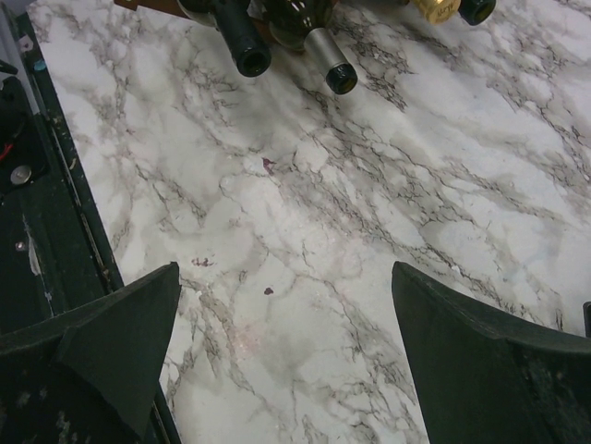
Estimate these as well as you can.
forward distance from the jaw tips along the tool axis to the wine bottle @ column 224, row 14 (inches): 9.6
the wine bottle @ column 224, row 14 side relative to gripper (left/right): left
